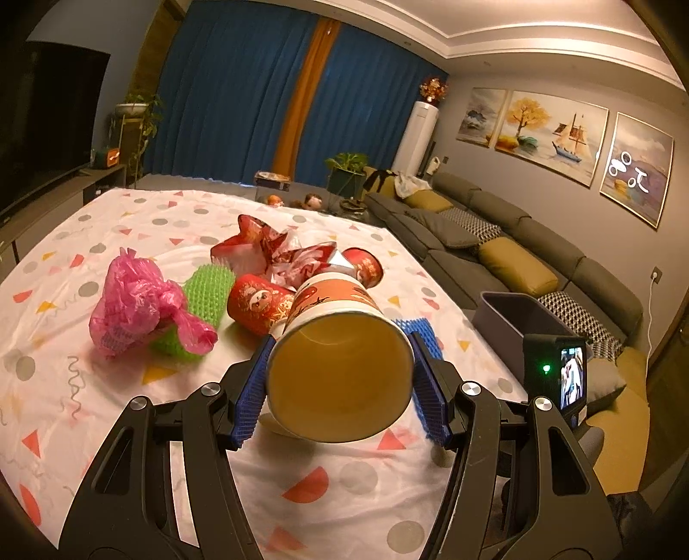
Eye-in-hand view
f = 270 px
what is distance of the grey sofa seen at (547, 235) to the camera
Roughly is fine. Don't use digits.
One hundred fifty-five centimetres.
Estimate depth: the orange-and-white paper cup seen at (336, 310). Roughly is fine. Don't use digits.
Ten centimetres.
Let me know the depth of pixel (293, 68). Roughly is fine. Don't use digits.
Two hundred thirty-eight centimetres.
which of pixel (141, 369) and pixel (488, 371) does the camera see from farther away
Pixel (488, 371).
From the orange-and-white paper cup seen at (336, 310), how far is the grey sofa seen at (547, 235)? Roughly is fine. Don't use digits.
Two hundred eighteen centimetres.
